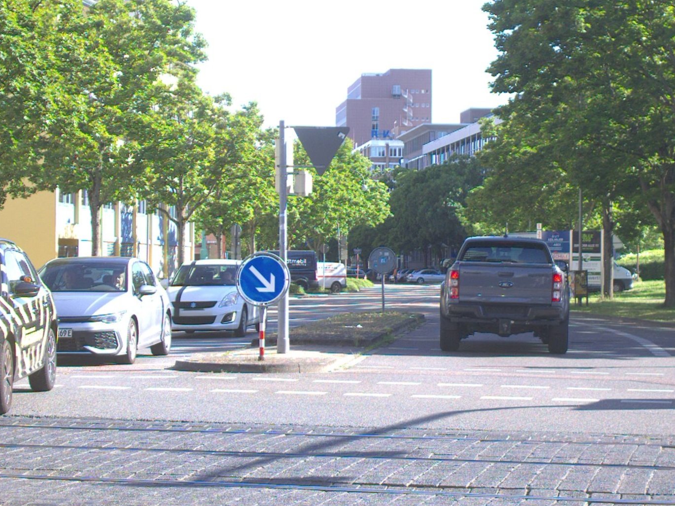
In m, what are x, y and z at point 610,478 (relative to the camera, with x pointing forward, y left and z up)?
(10.64, -1.72, -1.41)

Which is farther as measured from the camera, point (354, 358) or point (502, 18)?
point (502, 18)

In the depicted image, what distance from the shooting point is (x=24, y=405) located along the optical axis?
1537 cm

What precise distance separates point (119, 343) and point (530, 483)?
1229cm

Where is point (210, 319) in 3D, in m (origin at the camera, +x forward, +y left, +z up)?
(31.79, 2.38, -1.24)

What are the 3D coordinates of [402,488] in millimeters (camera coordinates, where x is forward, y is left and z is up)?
(10089, -389, -1398)

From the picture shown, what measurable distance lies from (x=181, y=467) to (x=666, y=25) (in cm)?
3464

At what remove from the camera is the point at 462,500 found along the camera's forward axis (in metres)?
9.71

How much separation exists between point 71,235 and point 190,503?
225 feet

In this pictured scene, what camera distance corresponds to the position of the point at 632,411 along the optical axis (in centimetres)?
1584

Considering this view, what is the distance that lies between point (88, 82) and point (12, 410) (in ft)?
110

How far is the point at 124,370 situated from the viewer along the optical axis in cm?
2070

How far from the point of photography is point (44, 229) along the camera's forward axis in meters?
76.9

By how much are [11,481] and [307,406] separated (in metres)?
5.83

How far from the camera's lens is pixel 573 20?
3924 centimetres

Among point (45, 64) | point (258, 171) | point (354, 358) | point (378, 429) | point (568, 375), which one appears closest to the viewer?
point (378, 429)

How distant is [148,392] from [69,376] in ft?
8.20

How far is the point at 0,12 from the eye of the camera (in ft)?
115

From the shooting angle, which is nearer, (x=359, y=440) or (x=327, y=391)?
(x=359, y=440)

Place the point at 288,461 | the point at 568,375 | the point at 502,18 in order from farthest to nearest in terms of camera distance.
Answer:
the point at 502,18 > the point at 568,375 > the point at 288,461

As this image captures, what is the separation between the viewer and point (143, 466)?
1085 centimetres

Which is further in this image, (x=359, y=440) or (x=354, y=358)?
(x=354, y=358)

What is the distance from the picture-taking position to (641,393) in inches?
712
